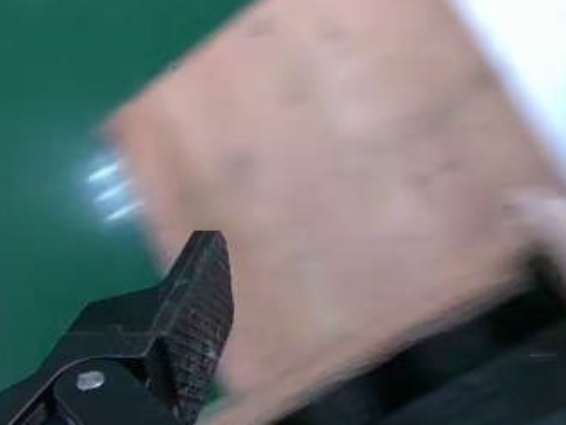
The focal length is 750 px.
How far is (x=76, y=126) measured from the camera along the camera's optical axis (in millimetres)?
505

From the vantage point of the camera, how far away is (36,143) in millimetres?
517

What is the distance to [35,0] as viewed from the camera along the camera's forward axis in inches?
20.21

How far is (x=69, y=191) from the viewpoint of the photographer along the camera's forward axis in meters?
0.51

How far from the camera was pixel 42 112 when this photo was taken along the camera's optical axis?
51.4cm

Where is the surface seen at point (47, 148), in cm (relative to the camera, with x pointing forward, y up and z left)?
(51.4, 4.1, 14.8)

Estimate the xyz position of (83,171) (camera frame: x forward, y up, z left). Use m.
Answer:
(0.503, 0.026, 0.123)

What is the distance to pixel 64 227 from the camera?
510 millimetres

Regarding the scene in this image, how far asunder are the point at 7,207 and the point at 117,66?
0.12 m

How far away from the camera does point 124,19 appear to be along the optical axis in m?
0.49

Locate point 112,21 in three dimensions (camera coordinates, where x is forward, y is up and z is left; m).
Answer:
(0.493, 0.120, 0.104)

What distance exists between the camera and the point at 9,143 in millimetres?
525

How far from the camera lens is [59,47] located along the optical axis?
0.51 m
